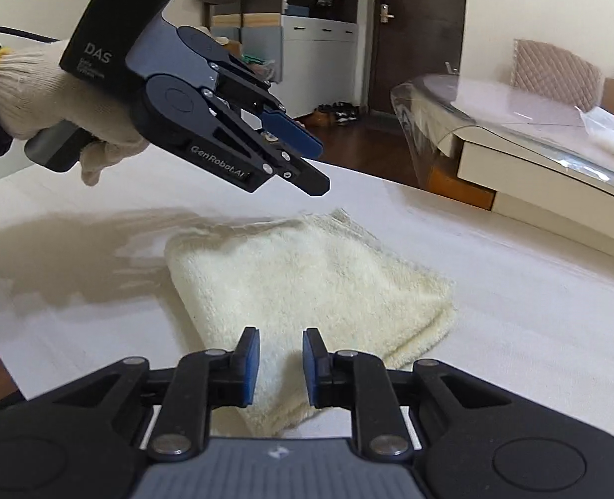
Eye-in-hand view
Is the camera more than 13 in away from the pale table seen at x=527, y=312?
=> no
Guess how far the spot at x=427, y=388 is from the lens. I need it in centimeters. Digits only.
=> 7.8
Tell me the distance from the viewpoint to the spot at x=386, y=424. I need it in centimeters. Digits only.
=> 6.2
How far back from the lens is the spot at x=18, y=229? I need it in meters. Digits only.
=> 0.276
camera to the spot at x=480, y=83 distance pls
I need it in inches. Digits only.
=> 26.2
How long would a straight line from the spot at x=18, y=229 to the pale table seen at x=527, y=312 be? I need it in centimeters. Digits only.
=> 44.3
